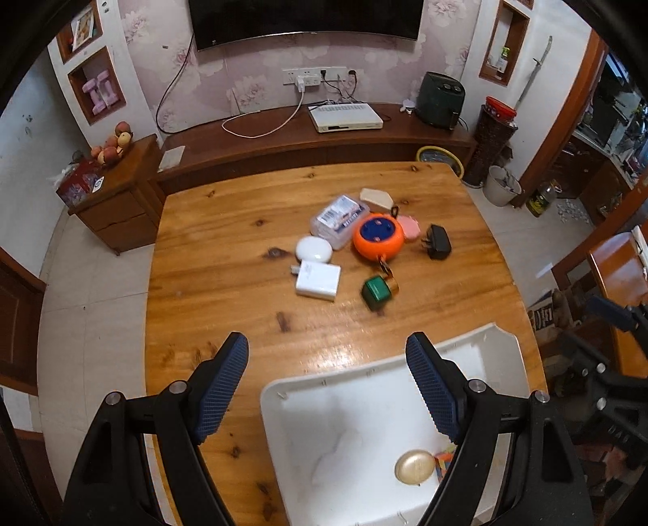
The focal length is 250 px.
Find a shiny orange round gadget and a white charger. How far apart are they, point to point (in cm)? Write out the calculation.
Shiny orange round gadget: at (379, 238), depth ≈ 35.0 cm
White charger: at (318, 280), depth ≈ 33.7 cm
Offset in the image plane ≈ 10.5 cm
Depth offset = 35.0 − 33.7 = 1.3 cm
Straight-line distance = √(offset in the image plane² + depth offset²) = √(10.5² + 1.3²) = 10.6 cm
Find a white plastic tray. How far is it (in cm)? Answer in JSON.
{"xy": [338, 431], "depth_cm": 26.7}
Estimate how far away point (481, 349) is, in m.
0.31
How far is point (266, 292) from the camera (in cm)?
35.6
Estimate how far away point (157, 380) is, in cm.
28.2
